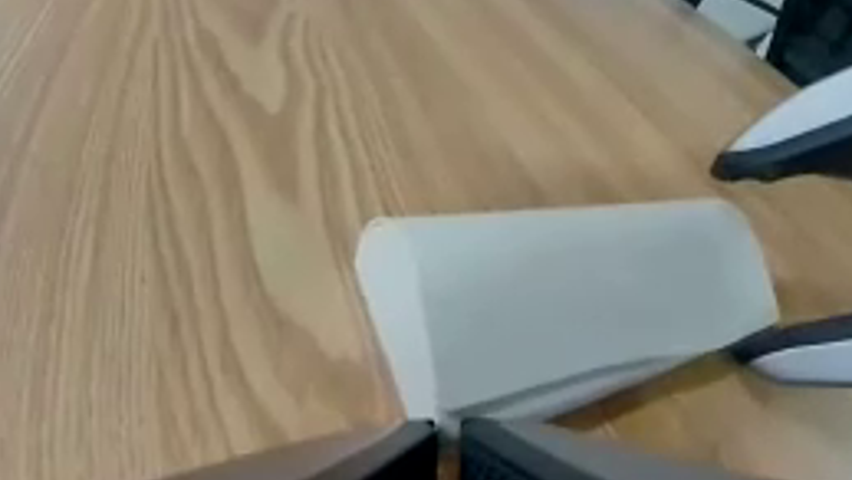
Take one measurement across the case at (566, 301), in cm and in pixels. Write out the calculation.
Real size ~ 6.0 cm
Endpoints: (560, 207), (573, 407)
Apparent size = sqrt((573 - 560)**2 + (407 - 207)**2) = 200 px
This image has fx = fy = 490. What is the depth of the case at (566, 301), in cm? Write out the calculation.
Distance from the camera = focal length * real size / apparent size = 490 * 6.0 / 200 = 14.7 cm
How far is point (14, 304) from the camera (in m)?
0.101
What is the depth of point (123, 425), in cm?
9.3
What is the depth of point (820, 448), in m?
0.152
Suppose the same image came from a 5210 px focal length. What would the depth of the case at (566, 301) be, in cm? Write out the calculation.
Distance from the camera = focal length * real size / apparent size = 5210 * 6.0 / 200 = 156.3 cm
